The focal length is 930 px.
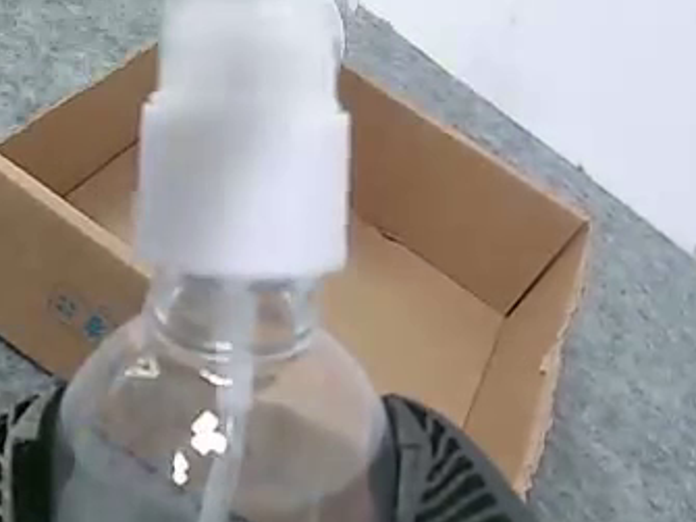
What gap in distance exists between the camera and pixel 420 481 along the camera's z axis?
11.1 cm

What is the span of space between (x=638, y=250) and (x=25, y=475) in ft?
1.291

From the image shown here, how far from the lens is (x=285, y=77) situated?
0.325 ft

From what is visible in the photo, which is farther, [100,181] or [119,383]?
[100,181]

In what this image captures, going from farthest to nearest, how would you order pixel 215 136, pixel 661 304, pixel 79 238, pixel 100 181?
pixel 661 304, pixel 100 181, pixel 79 238, pixel 215 136

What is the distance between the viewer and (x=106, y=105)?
0.292 meters

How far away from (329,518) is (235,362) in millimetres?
22

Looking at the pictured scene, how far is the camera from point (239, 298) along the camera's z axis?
10.7cm

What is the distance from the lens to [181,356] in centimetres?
11.0

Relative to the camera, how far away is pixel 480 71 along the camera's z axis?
19.49 inches

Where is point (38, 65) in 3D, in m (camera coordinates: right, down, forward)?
(-0.120, -0.076, 0.351)

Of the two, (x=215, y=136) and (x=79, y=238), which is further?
(x=79, y=238)

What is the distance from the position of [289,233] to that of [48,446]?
44mm

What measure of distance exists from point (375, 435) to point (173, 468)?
0.083 feet

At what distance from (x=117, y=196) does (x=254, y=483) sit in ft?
0.744

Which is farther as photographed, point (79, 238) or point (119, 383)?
point (79, 238)

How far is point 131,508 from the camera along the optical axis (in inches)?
4.38

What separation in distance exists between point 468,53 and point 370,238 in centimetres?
16.9

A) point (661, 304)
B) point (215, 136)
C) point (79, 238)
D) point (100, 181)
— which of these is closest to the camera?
point (215, 136)

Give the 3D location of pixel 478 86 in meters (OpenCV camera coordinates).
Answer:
(0.068, -0.092, 0.499)

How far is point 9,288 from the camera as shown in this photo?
247 mm

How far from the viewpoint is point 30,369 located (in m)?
0.259

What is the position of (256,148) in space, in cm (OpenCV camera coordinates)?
(-1.0, -1.2, 10.0)
